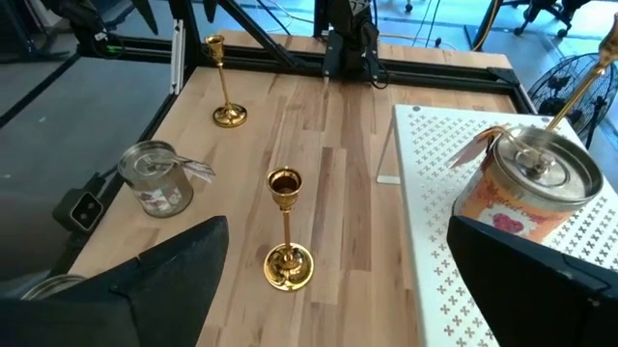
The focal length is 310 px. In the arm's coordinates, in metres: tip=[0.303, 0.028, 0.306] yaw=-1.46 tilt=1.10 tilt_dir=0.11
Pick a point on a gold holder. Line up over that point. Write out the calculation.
Gold holder: at (288, 263)
Where the gripper would land: below the image
Error right in the image ≈ -0.044 m
Error up in the image ≈ 0.133 m
Image right, in the arm's axes = (cos(yaw), sin(yaw)) = (cos(-1.46), sin(-1.46)) = (0.111, -0.994)
Image up, in the arm's axes = (-sin(yaw), cos(yaw)) = (0.994, 0.111)
Move = error right × image right + error up × image up = -0.044 × (0.111, -0.994) + 0.133 × (0.994, 0.111) = (0.127, 0.058) m
Target = tip + move = (0.303, 0.028) + (0.127, 0.058) = (0.430, 0.086) m
Length of the move = √(0.127² + 0.058²) = 0.140 m
Lined up before the move (within 0.02 m)? 0.140 ≥ 0.02, so no
